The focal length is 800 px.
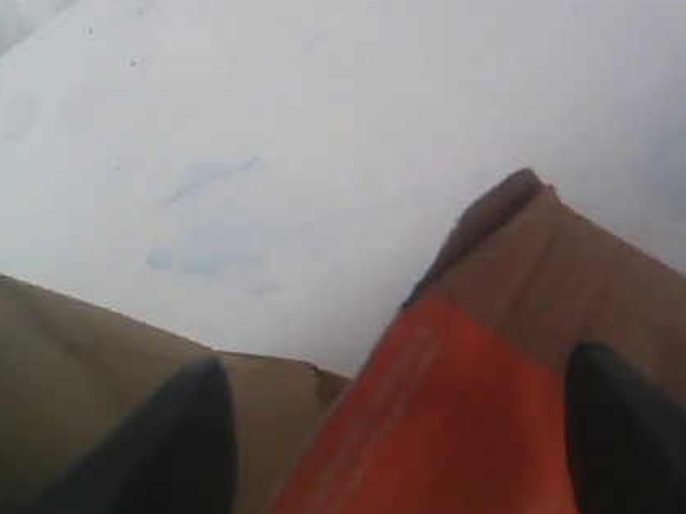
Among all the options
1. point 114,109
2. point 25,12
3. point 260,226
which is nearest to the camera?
point 260,226

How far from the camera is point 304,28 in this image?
0.388 meters

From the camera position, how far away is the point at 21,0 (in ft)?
1.797

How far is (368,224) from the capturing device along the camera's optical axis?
0.329 m

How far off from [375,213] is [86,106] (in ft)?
0.659

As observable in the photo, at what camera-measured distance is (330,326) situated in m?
0.320

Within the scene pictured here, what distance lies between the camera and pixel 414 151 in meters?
0.332

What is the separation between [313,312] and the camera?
32.5 centimetres

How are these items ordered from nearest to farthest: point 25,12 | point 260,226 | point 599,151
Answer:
point 599,151, point 260,226, point 25,12

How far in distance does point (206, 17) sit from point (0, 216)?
153mm

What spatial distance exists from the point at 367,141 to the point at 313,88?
0.149ft

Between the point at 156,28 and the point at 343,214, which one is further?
the point at 156,28

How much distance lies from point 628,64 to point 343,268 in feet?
0.452

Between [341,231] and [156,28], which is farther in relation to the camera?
[156,28]

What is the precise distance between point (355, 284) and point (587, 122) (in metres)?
0.110

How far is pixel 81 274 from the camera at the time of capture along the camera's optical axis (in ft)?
1.291

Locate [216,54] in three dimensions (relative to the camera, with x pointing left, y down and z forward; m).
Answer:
(0.065, -0.104, 0.410)

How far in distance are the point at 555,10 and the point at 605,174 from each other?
81mm

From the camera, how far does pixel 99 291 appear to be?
384 mm

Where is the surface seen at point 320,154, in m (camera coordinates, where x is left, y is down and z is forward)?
(0.010, -0.046, 0.354)

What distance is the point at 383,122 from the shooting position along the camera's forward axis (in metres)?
0.345

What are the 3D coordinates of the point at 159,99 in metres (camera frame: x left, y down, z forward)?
(0.095, -0.082, 0.417)

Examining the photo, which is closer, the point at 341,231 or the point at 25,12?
the point at 341,231
